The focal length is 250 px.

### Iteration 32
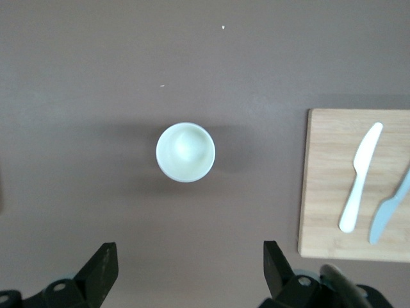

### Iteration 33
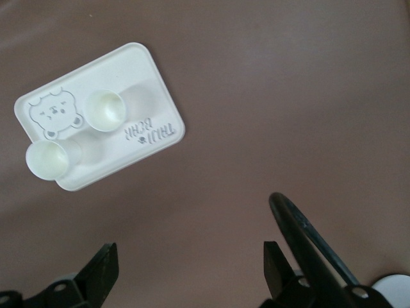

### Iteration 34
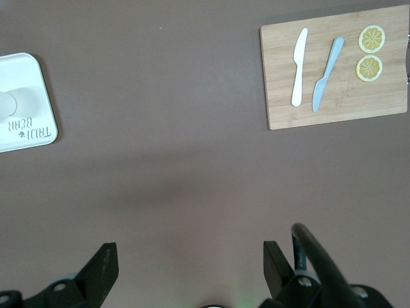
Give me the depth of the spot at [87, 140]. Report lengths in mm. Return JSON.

{"value_mm": 621}

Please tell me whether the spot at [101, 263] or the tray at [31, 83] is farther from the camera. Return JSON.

{"value": "tray at [31, 83]"}

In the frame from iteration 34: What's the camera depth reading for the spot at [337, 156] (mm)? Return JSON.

{"value_mm": 619}

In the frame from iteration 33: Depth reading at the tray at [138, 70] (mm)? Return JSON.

{"value_mm": 506}

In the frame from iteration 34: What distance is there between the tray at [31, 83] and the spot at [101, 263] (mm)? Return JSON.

{"value_mm": 640}

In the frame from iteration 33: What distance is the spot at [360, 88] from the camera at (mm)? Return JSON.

{"value_mm": 531}

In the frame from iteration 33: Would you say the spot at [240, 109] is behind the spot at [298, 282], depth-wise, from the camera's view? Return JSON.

{"value": true}

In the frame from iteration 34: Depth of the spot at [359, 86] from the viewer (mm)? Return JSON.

{"value_mm": 579}

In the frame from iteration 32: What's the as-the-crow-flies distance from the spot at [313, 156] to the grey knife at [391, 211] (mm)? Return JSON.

{"value_mm": 150}

